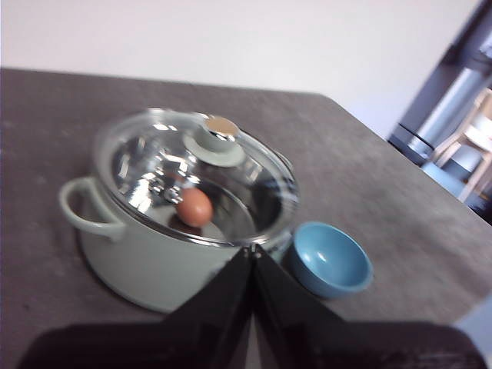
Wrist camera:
To reach the horizontal middle of the picture, the steamer at (146, 254) must slide right.
To line the brown egg at (195, 207) up with the gripper, the robot's other arm would have to move it in this image to the right.
